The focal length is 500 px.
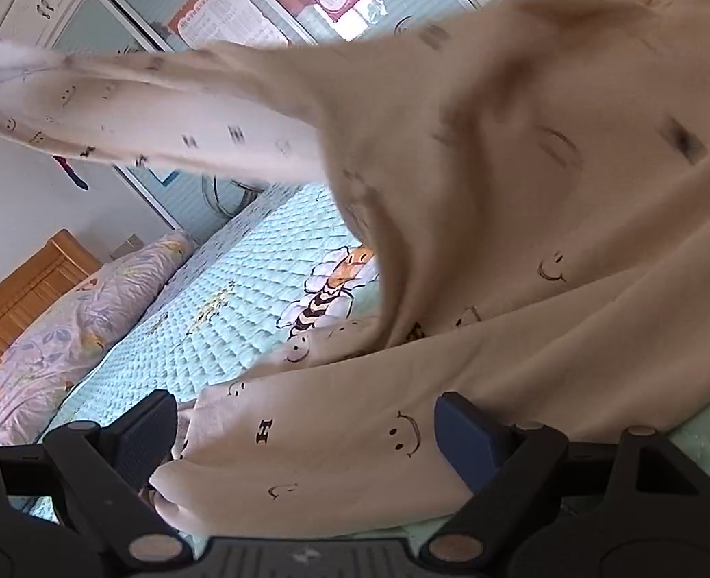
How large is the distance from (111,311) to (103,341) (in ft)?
0.424

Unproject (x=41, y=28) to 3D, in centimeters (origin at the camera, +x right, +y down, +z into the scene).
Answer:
(-181.2, -154.5, 229.6)

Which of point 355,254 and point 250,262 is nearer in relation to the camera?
point 355,254

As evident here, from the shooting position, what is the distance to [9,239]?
6.480 feet

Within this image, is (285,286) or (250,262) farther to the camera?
(250,262)

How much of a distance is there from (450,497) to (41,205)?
2655mm

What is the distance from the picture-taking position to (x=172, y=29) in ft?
7.461

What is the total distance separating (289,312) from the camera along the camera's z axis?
14.90 inches

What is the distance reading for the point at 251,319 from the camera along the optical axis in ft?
1.483

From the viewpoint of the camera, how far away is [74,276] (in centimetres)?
197.6

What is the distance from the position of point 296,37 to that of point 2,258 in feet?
5.679

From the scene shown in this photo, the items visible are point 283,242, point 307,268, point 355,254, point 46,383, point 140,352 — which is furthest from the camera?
point 46,383

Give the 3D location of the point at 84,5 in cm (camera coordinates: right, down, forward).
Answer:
(-146.8, -158.3, 222.2)

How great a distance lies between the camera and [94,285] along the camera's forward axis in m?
1.595

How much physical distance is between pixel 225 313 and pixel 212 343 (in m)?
0.059

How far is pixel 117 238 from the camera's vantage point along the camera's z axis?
8.218 feet

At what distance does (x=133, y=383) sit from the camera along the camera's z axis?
0.669 meters

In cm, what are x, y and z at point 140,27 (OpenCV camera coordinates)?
(-110.8, -138.9, 226.3)

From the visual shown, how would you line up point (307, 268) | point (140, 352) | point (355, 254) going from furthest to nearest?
point (140, 352) > point (307, 268) > point (355, 254)

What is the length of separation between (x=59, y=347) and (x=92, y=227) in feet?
4.255

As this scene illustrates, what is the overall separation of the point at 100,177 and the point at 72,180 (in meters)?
0.196

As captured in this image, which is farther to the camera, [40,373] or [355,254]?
[40,373]

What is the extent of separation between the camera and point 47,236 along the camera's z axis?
2150mm
